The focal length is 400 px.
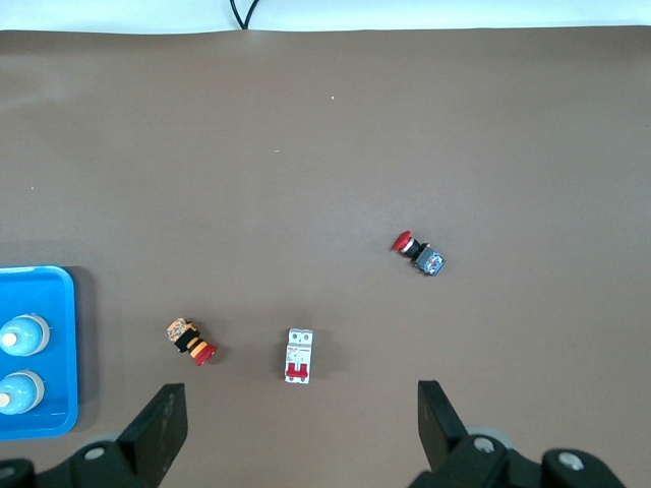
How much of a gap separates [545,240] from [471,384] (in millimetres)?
266

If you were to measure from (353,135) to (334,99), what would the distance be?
6.9cm

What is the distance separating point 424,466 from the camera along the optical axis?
0.631m

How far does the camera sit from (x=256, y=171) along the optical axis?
643mm

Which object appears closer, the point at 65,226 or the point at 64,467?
the point at 64,467

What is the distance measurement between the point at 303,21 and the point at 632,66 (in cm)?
55.5

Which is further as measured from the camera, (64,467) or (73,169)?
(73,169)

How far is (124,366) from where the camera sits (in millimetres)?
630

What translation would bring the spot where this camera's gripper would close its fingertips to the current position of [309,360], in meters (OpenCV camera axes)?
(-0.015, 0.107, 0.407)

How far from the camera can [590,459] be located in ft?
0.313

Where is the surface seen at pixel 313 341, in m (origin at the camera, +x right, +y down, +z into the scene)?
(-0.023, 0.154, 0.636)

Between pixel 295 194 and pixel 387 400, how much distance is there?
36.4cm

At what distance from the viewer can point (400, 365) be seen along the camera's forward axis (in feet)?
2.087

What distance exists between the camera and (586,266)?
643 millimetres

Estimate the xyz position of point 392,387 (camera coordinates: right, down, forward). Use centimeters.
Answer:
(10.4, 23.0, 63.5)

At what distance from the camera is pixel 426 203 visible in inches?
25.37

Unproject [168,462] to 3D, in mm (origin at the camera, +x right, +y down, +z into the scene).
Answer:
(-54, 74, 133)

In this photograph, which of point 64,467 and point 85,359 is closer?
point 64,467

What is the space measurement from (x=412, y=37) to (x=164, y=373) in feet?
2.255

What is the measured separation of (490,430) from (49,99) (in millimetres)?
905

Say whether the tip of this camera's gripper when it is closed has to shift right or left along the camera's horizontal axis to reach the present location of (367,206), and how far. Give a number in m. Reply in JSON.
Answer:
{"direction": "right", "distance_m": 0.076}

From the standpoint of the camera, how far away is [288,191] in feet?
2.109

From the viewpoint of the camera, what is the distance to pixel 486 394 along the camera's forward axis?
25.01 inches

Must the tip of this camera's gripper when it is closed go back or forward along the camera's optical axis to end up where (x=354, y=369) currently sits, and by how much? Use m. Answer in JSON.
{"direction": "forward", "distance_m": 0.471}

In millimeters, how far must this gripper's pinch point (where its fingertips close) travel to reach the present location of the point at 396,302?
492
